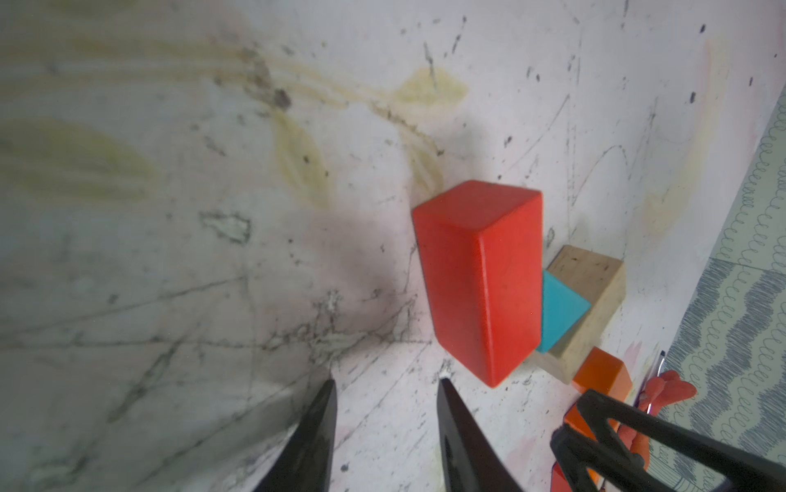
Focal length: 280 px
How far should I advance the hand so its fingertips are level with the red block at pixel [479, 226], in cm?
Approx. 0.5cm
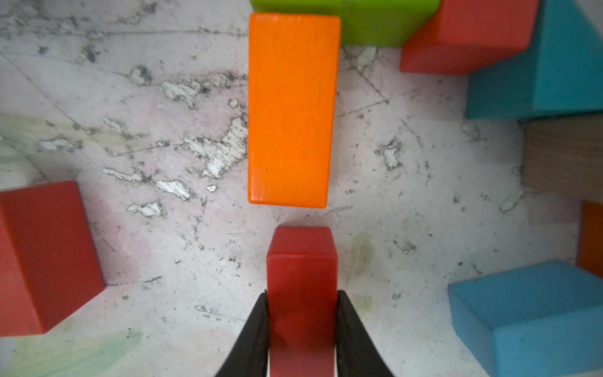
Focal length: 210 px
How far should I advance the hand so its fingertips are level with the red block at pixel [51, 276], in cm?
Approx. 0.5cm
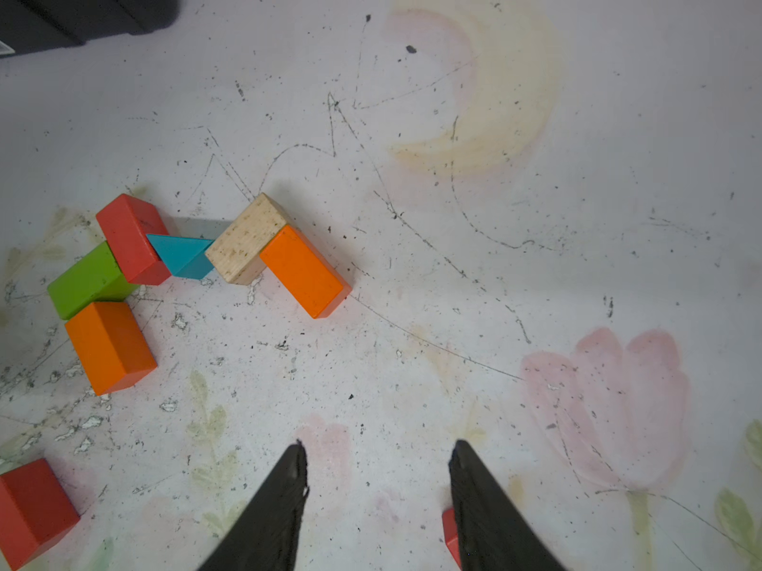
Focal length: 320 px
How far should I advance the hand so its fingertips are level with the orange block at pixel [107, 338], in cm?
Approx. 13.1cm
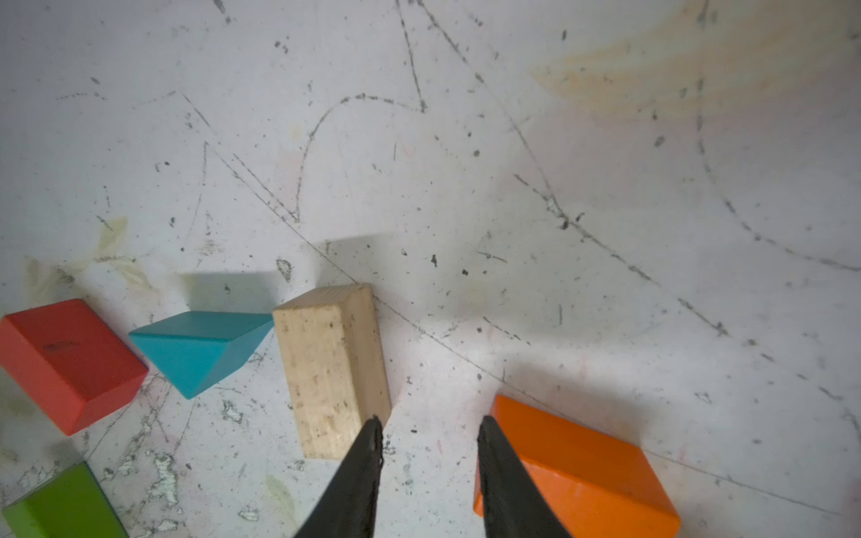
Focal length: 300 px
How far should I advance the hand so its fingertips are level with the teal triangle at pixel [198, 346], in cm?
Approx. 3.4cm
